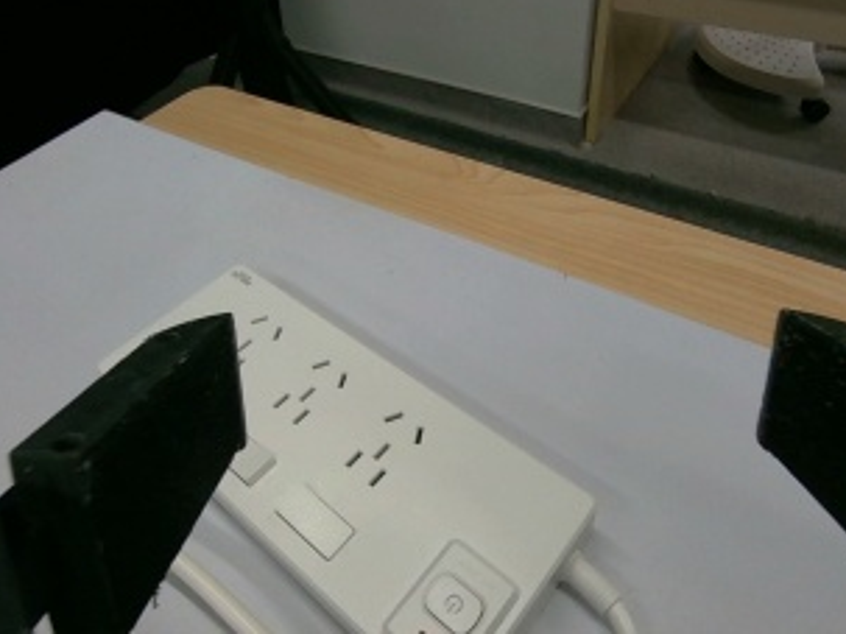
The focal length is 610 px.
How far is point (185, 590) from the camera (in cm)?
22.9
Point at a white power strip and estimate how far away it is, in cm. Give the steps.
Location: (425, 529)
Opposite edges: (277, 554), (399, 370)
Span in the image = sqrt((399 - 277)**2 + (554 - 370)**2) = 221 px
Real span ~ 8.5 cm
Distance from the camera = focal length * real span / span in the image = 610 * 8.5 / 221 = 23.5 cm
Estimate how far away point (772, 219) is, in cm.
126.8
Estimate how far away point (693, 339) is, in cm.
29.5
